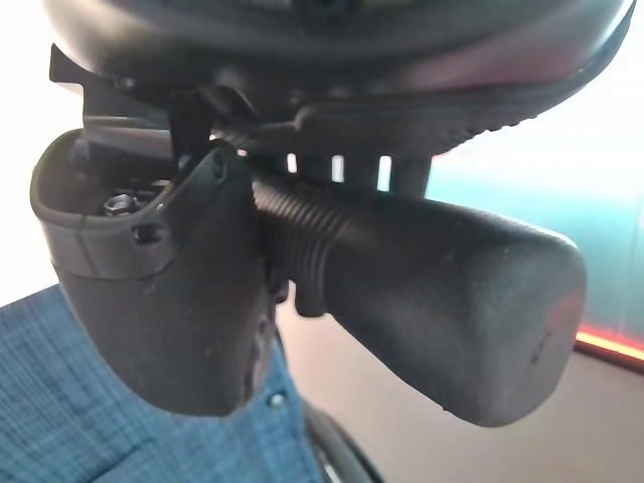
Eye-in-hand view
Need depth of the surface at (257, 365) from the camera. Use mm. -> 89 millimeters.
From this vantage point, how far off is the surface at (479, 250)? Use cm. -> 6.3 centimeters.
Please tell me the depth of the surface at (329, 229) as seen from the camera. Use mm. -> 82 millimeters.
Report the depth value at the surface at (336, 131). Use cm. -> 6.7 centimeters.
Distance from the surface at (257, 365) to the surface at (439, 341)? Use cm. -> 5.3 centimeters.
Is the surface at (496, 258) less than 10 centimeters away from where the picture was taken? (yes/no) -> Yes.
